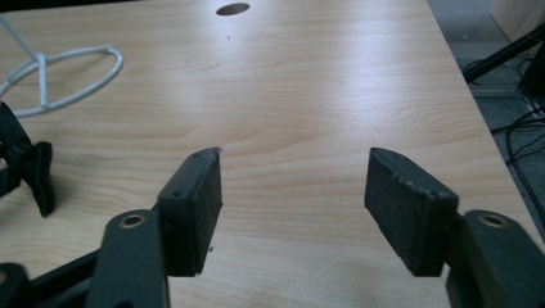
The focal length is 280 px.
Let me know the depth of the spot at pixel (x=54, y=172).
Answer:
20.4 centimeters
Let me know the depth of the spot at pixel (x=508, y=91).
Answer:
117.5 centimeters
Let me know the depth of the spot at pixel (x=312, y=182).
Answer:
16.6 centimeters
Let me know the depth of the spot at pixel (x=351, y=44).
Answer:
27.8 centimeters
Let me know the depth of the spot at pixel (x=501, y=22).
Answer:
170.9 centimeters
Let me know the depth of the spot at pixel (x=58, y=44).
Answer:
40.1 centimeters
